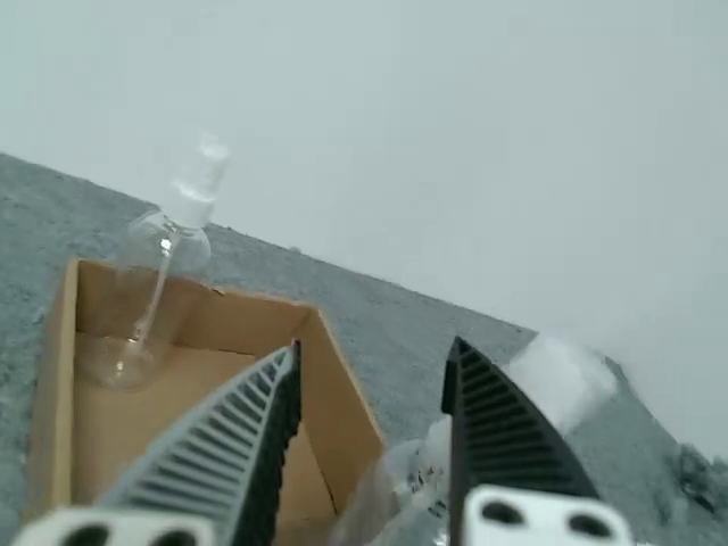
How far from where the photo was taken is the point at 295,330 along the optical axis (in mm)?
397

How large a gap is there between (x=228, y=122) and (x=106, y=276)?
0.24 m

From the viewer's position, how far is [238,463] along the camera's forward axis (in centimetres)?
9.0

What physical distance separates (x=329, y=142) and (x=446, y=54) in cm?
14.3

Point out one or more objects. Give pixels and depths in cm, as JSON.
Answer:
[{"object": "thin tube", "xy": [159, 288], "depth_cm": 29.0}]

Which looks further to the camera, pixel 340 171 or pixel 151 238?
pixel 340 171

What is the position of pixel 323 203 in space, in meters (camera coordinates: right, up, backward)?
(-0.036, 0.082, -0.585)

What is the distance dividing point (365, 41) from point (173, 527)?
1.557 ft

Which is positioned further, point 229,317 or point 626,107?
point 626,107

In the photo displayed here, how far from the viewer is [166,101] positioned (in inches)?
18.39

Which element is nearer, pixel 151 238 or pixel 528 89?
pixel 151 238

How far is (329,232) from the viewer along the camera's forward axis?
2.003ft

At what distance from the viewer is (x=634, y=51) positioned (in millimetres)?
542

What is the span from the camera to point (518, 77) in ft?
1.76

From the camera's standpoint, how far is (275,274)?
53.7cm

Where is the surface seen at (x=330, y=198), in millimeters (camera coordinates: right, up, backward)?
(-28, 87, -582)

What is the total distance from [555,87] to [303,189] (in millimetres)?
290

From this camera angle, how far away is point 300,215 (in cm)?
58.7
